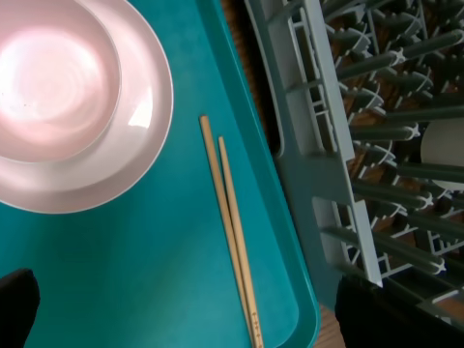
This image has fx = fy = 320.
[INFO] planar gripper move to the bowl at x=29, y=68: left: 0.127 meters and up: 0.039 meters
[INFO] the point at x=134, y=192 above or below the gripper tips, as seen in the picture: above
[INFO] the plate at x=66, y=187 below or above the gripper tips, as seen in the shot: above
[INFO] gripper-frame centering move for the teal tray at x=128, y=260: left: 0.055 meters and down: 0.124 meters
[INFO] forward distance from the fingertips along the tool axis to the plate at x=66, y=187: 0.163 meters
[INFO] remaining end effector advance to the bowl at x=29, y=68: 0.192 meters
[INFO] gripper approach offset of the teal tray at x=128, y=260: 0.152 meters
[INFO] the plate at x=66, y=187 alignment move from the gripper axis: left: 0.103 meters and down: 0.054 meters
